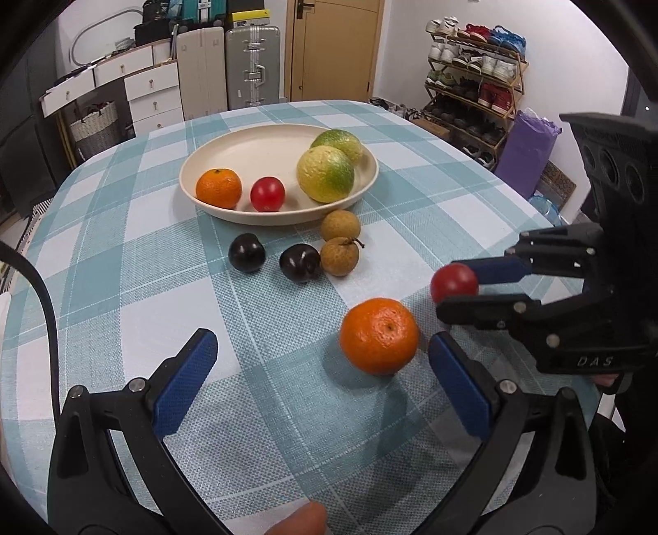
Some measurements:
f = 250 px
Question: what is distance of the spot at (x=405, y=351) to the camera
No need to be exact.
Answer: Around 13 cm

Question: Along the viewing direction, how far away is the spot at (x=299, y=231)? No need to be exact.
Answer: Around 23 cm

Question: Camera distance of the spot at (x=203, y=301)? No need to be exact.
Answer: Around 17 cm

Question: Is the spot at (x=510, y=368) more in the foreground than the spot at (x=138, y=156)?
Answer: Yes

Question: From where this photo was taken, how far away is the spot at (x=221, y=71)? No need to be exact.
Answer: Around 131 cm

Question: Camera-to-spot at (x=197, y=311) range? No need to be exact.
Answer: Around 16 cm

